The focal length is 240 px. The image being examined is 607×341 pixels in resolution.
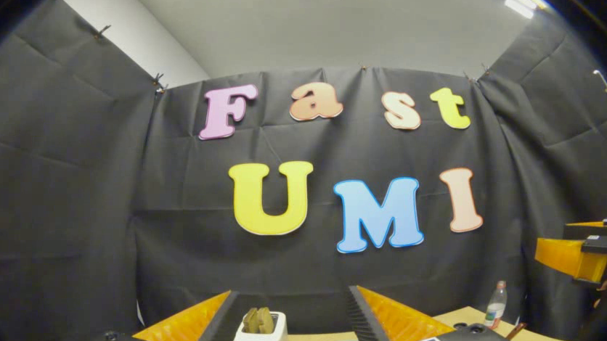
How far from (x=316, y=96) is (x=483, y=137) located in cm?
92.6

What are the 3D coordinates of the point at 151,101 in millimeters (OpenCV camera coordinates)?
(-953, -532, 1191)

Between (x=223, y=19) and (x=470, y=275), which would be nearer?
(x=470, y=275)

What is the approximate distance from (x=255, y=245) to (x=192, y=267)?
31.2 centimetres

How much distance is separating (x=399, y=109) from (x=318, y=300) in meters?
1.06

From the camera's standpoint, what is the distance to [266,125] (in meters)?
1.10

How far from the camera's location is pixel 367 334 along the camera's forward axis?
90 millimetres

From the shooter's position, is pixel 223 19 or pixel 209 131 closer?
pixel 209 131

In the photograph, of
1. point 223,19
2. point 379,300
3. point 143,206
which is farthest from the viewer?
point 223,19

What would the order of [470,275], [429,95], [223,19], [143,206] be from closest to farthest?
[470,275]
[143,206]
[429,95]
[223,19]

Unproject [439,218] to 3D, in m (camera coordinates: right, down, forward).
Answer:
(0.578, 0.215, 0.837)

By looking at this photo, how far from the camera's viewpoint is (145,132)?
1115 millimetres

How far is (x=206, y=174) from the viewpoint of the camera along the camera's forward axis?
100.9 centimetres

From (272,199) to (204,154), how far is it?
1.431ft

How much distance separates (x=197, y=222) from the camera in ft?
2.99

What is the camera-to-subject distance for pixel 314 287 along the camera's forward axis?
2.598 feet

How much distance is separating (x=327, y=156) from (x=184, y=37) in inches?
102.46

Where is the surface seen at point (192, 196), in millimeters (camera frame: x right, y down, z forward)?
(-503, 130, 963)

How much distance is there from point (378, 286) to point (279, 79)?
1.27m

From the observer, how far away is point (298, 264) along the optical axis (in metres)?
0.83

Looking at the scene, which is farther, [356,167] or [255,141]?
[255,141]

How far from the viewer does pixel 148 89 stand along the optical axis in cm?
116.9

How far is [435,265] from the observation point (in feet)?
2.49
